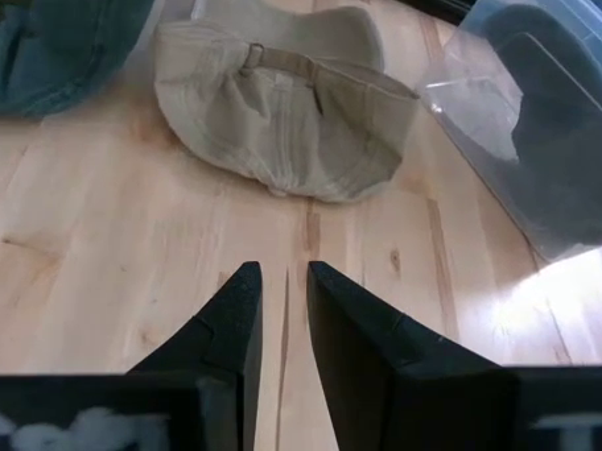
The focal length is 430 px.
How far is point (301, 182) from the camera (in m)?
0.30
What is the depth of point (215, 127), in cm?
30.1
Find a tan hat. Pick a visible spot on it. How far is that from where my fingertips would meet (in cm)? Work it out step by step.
Where the fingertips would meet: pixel (293, 286), depth: about 10.9 cm
Tan hat: pixel (284, 107), depth: about 33.5 cm
Forward = object depth - fingertip depth = 33.5 - 10.9 = 22.6 cm
Right of the fingertips: about 1.5 cm
Down from the fingertips: about -10.1 cm
Straight-line distance = sqrt(forward^2 + right^2 + down^2) = sqrt(22.6^2 + 1.5^2 + (-10.1)^2) = 24.8 cm
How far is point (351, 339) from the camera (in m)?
0.07
